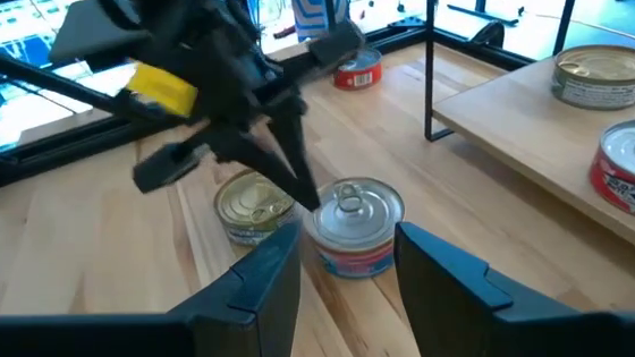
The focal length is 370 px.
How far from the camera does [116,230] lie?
1.318 ft

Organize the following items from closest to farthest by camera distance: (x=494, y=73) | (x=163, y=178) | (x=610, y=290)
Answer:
(x=163, y=178) → (x=610, y=290) → (x=494, y=73)

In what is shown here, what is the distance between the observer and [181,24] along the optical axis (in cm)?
20.7

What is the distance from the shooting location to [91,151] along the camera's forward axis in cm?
53.7

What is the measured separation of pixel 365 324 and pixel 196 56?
0.716ft

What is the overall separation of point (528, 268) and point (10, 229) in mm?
551

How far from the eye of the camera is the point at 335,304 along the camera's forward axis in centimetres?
29.4

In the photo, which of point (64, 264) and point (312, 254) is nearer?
point (312, 254)

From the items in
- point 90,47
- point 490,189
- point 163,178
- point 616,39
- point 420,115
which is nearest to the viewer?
point 163,178

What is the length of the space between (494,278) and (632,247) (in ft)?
1.023

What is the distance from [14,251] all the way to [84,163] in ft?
0.528

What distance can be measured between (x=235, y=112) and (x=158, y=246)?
20.9cm

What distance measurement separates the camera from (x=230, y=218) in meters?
0.340

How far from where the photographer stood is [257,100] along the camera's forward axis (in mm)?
243

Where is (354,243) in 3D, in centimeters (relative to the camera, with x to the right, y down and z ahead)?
(2.8, 4.9, 28.1)

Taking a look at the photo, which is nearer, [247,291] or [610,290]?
[247,291]

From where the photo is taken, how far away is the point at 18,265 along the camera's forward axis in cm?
38.3

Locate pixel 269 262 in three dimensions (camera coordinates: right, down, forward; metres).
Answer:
(-0.010, 0.018, 0.078)

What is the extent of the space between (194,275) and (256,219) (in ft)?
0.255

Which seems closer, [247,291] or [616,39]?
[247,291]

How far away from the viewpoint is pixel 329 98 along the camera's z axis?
56.5 centimetres

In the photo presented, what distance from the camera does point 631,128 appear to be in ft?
0.944

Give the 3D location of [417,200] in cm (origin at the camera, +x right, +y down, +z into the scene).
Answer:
(10.1, 2.2, 36.9)
